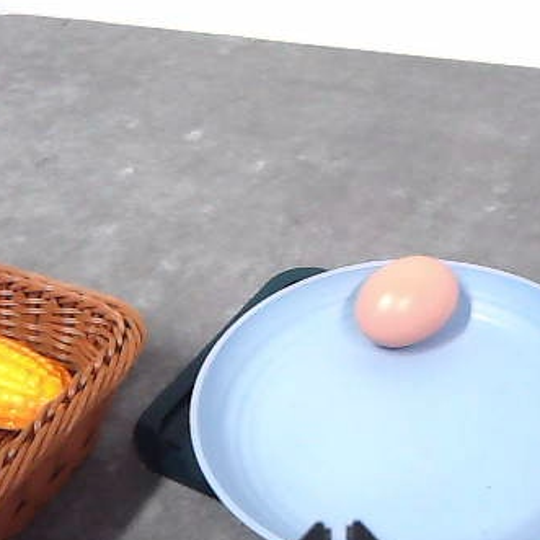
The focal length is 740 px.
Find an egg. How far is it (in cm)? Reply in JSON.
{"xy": [407, 302], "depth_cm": 36.1}
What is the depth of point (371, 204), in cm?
50.5
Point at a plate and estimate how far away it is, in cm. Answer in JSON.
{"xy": [478, 442], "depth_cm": 33.4}
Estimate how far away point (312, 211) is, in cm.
50.3
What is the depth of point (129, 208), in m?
0.524
